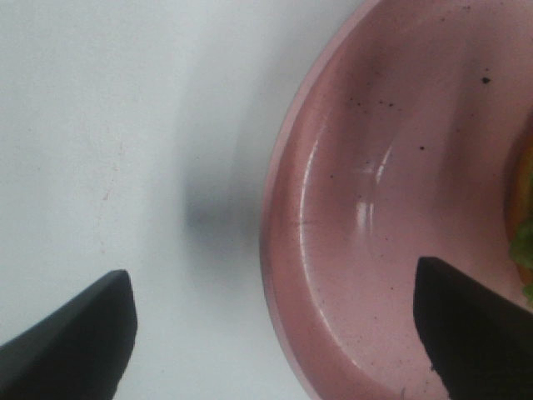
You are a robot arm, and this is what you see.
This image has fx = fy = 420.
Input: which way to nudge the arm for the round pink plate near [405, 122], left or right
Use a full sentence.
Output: The side of the gripper that the round pink plate is on is the right.
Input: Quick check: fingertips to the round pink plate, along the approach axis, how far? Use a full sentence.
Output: The forward offset of the round pink plate from the gripper's fingertips along the gripper's axis is 3.9 centimeters.
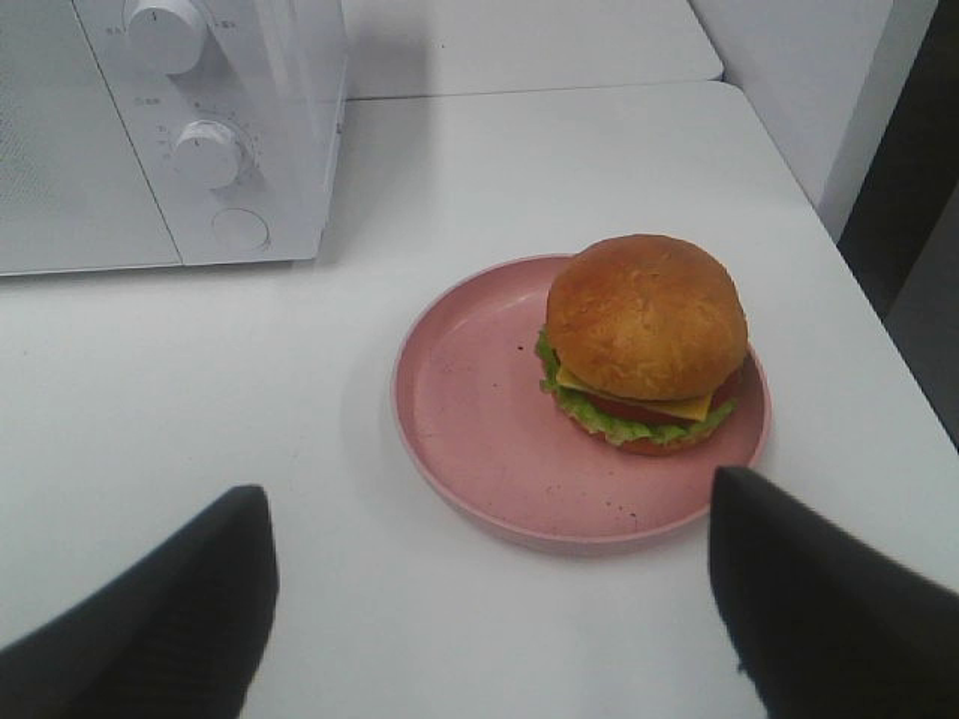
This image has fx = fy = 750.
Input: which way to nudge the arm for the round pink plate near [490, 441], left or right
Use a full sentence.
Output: The side of the gripper that the round pink plate is on is the right.
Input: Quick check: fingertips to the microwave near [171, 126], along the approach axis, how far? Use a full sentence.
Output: The forward offset of the microwave from the gripper's fingertips along the gripper's axis is 33.9 centimeters.
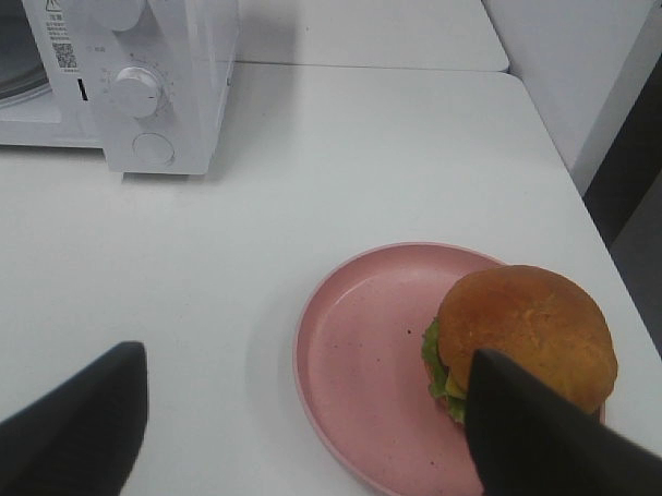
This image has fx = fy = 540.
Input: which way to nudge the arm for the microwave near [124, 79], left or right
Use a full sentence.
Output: The side of the gripper that the microwave is on is the left.
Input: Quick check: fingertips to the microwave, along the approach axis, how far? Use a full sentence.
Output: The forward offset of the microwave from the gripper's fingertips along the gripper's axis is 33.7 centimeters.
